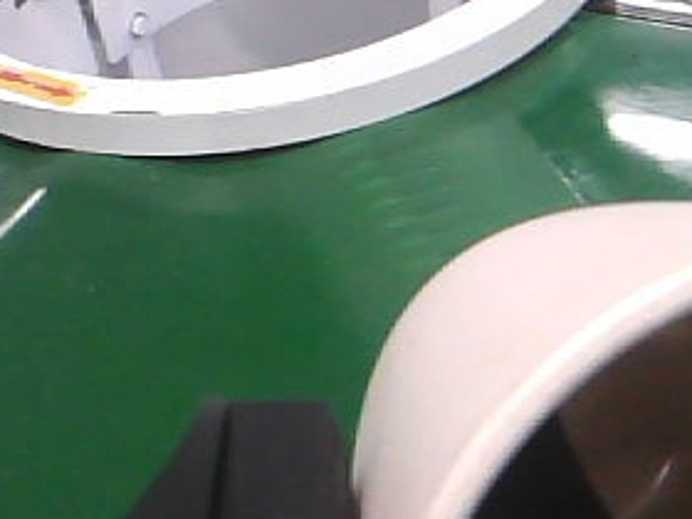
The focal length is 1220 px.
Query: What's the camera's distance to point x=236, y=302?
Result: 65.4 cm
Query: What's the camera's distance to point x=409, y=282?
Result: 64.7 cm
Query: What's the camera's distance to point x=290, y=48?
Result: 123.2 cm
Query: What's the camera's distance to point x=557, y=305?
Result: 10.8 cm
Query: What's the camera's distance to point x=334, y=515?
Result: 10.2 cm
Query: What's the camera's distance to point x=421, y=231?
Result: 67.7 cm
